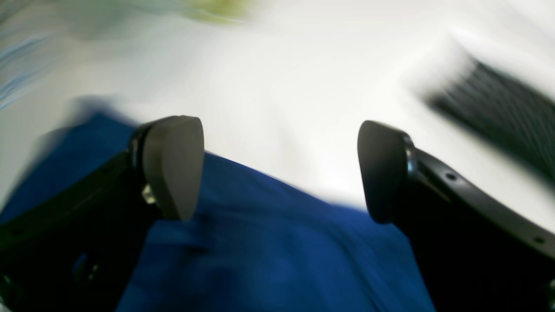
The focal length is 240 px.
Estimate the true distance between the t-shirt at x=269, y=242 and the table at x=295, y=87. Use metres. No need to be exact.

0.22 metres

Estimate the true distance between the keyboard at x=498, y=113 and pixel x=139, y=76. Use metres. No need to be exact.

0.52 metres

Estimate the true distance between pixel x=20, y=32 and pixel x=12, y=151. Use metres. No need to be exact.

0.22 metres

Estimate the true distance between pixel x=311, y=190 and pixel x=458, y=37. Use metres. No need to be exact.

0.35 metres

Estimate the true distance between pixel x=32, y=149 and pixel x=411, y=104. Use metres. No need to be exact.

0.52 metres

What is the distance between the camera and the keyboard at x=498, y=113? Use metres. No need to be exact.

0.32 metres

the depth at the table at x=295, y=87? Use metres. No need to be exact.

0.35 metres

I need to know which of the t-shirt at x=269, y=242 and pixel x=32, y=149 is farther from the camera.

pixel x=32, y=149

